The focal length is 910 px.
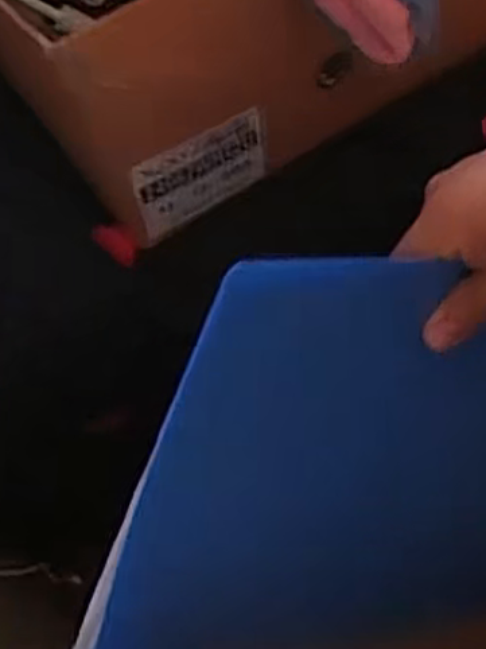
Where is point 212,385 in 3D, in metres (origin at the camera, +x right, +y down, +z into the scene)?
(-0.011, 0.023, 0.348)

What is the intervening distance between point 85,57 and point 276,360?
180mm

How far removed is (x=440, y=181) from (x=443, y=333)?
67 mm

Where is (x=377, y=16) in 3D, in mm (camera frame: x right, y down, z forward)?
(64, -146, 423)

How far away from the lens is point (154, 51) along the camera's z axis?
18.04 inches

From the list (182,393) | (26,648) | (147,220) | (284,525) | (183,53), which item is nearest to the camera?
(182,393)

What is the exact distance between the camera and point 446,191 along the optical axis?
36.4cm

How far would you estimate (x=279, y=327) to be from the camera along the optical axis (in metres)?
0.342

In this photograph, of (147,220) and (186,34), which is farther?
(147,220)

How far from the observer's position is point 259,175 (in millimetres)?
550

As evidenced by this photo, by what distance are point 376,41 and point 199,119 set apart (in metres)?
0.116

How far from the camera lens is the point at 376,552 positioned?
46.5cm

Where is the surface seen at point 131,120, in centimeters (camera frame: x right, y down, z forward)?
(-5.7, -10.6, 47.7)

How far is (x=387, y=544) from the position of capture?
0.466m

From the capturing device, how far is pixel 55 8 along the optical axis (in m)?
0.471

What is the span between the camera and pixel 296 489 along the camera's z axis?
0.408 meters

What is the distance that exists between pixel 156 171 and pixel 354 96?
5.09 inches

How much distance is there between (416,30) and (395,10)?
0.017 m

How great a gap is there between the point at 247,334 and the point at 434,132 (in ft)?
0.949

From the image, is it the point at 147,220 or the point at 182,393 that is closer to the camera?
the point at 182,393

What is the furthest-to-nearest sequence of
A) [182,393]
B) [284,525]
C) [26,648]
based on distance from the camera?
[26,648]
[284,525]
[182,393]

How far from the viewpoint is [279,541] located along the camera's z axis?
0.421 m
